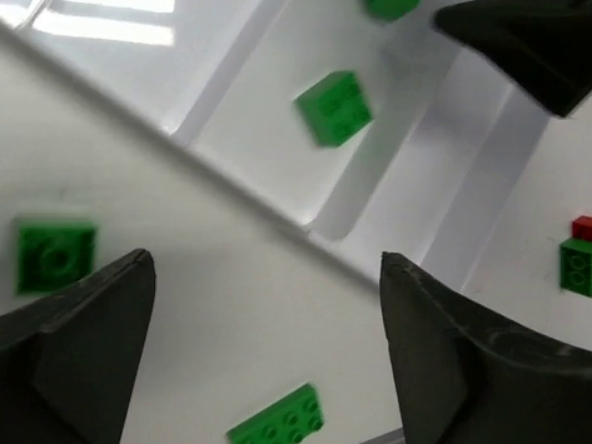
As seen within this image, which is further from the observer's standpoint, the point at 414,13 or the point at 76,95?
the point at 414,13

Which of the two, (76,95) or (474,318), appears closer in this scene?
(474,318)

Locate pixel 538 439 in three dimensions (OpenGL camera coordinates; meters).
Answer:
(0.029, -0.026, -0.059)

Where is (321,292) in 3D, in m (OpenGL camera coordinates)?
(0.016, -0.046, -0.324)

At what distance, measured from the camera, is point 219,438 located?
30.7 centimetres

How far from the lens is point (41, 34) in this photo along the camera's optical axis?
20.5 centimetres

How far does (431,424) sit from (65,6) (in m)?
0.21

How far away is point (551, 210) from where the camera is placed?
1.470 ft

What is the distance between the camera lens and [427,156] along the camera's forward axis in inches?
13.60

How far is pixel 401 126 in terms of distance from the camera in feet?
0.95

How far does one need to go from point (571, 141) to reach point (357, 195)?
0.27m

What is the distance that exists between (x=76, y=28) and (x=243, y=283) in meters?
0.16

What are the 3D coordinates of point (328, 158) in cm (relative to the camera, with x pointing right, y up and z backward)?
(2.0, 3.9, -29.8)

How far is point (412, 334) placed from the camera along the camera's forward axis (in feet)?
0.37

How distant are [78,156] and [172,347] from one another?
0.382 ft

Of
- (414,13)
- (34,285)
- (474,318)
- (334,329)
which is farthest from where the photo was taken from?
(334,329)

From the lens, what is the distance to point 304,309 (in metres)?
0.32

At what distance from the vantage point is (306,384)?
1.098ft

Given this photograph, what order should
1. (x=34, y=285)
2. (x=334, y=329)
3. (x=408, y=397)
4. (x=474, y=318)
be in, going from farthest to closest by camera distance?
(x=334, y=329) > (x=34, y=285) > (x=408, y=397) > (x=474, y=318)

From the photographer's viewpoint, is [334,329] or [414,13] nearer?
[414,13]

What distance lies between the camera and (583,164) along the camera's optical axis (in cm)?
46.0

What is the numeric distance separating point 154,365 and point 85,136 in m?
0.13

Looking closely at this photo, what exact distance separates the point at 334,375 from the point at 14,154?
246 mm
